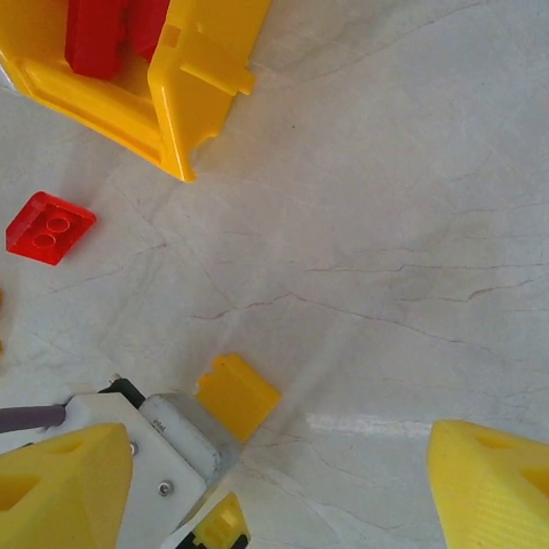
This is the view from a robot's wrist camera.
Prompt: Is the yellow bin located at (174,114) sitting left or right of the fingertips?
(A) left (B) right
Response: A

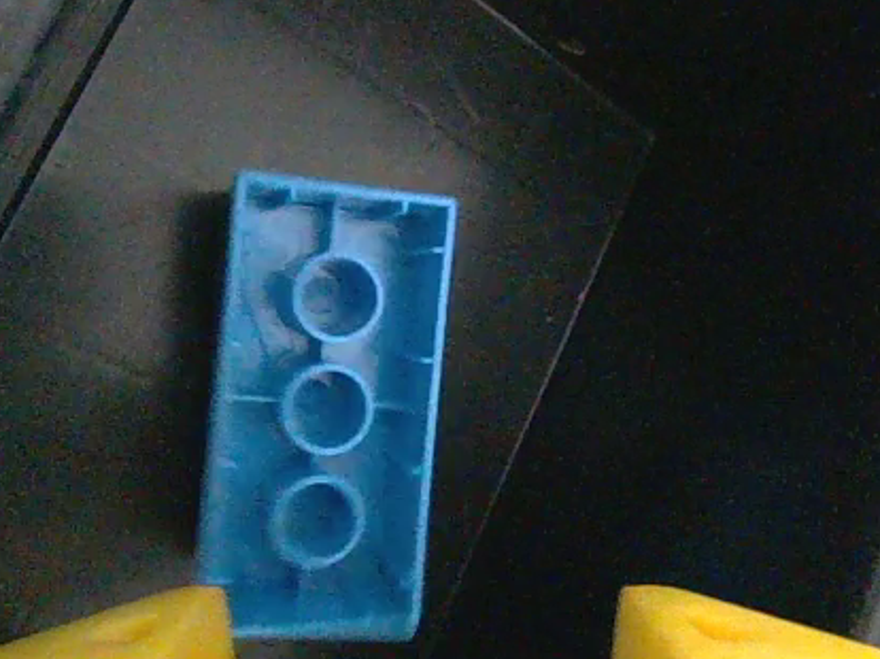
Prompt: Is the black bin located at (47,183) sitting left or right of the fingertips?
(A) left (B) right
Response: A

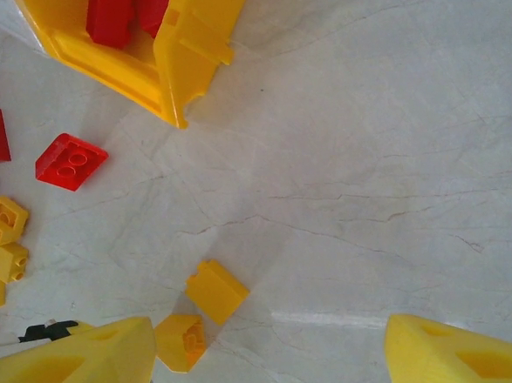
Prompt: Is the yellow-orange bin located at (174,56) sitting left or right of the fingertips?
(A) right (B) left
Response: B

